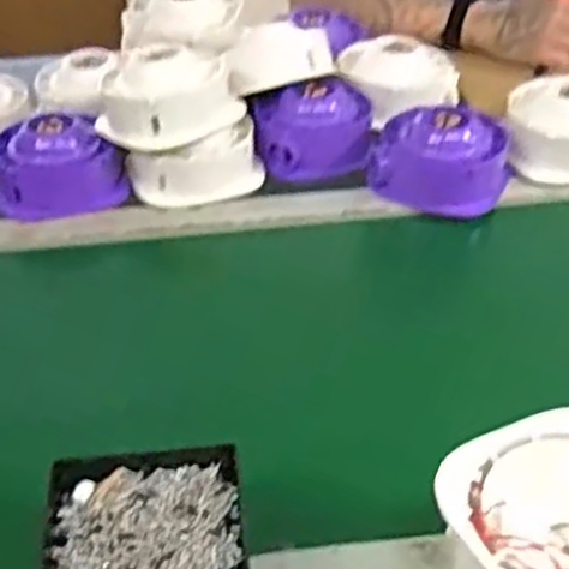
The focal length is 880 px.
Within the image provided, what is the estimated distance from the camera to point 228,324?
1.039 metres

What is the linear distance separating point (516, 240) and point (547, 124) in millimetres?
239

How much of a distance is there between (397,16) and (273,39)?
284 mm

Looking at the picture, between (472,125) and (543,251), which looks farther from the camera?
(543,251)

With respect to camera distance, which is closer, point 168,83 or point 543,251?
point 168,83

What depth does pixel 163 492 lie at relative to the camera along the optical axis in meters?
0.531

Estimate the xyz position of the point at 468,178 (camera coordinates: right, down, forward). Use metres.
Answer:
(0.182, -0.104, 0.892)

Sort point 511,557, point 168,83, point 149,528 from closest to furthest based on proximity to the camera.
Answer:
point 511,557
point 149,528
point 168,83

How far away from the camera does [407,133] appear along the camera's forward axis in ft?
3.044

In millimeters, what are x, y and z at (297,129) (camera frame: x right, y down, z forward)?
(13, -163, 957)

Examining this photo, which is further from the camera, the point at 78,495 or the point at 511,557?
the point at 78,495

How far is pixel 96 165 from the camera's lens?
0.926 m

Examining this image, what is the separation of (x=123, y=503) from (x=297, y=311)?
1.810 feet

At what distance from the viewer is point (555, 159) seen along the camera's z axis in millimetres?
945

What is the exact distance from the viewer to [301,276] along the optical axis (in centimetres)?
105.3

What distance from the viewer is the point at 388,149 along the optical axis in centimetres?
92.0

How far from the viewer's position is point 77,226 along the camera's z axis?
900mm

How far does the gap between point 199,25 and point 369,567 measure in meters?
0.716

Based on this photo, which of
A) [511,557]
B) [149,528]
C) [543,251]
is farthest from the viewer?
[543,251]

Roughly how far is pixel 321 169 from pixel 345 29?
300 mm

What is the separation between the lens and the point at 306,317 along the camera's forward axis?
1066 mm

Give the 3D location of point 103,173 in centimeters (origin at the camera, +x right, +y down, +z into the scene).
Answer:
(-18.8, -11.5, 93.3)

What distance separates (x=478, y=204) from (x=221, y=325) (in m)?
0.325
